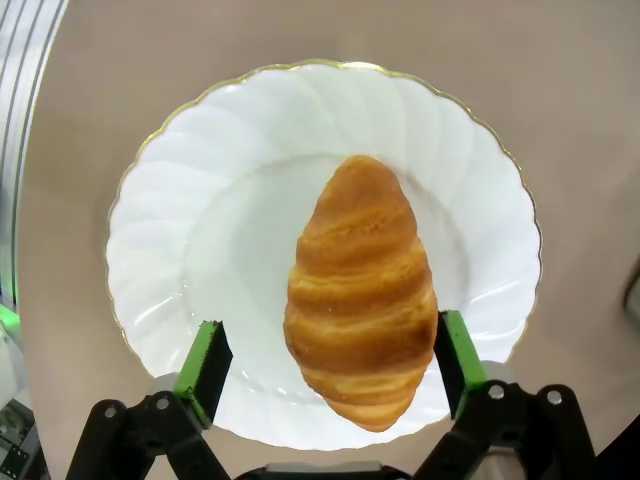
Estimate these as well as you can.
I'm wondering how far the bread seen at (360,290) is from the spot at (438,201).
Approx. 5.6 cm.

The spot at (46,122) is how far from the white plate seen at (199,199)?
Approx. 10.5 cm.

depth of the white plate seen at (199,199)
Approx. 15.5 cm.

